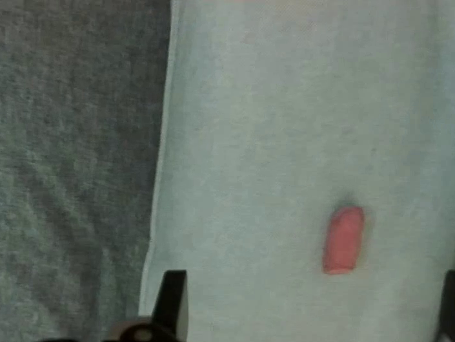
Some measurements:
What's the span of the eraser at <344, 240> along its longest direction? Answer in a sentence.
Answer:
In real life, the eraser at <344, 240> is about 0.057 meters long.
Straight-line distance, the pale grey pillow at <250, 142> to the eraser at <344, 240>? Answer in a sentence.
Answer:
The vector from the pale grey pillow at <250, 142> to the eraser at <344, 240> has a length of 0.103 meters.
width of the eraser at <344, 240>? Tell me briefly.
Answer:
Width-wise, the eraser at <344, 240> comes in at 0.029 meters.
